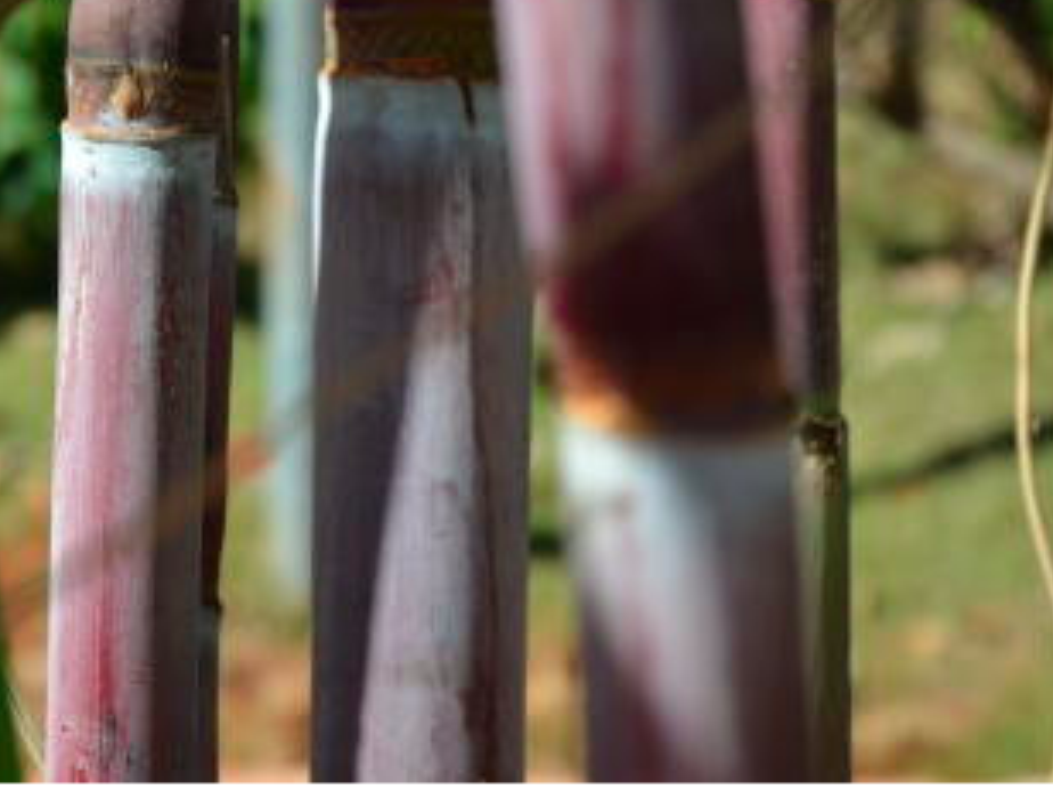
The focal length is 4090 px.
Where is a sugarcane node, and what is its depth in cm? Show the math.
Position in the image: (675, 388)
Opposite edges: (562, 384), (788, 391)
Apparent size = sqrt((788 - 562)**2 + (391 - 384)**2) = 226 px
Real size ~ 3.2 cm
Distance from the camera = focal length * real size / apparent size = 4090 * 3.2 / 226 = 57.9 cm
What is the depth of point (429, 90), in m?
0.85
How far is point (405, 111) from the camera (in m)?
0.85
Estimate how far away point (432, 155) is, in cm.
86.3
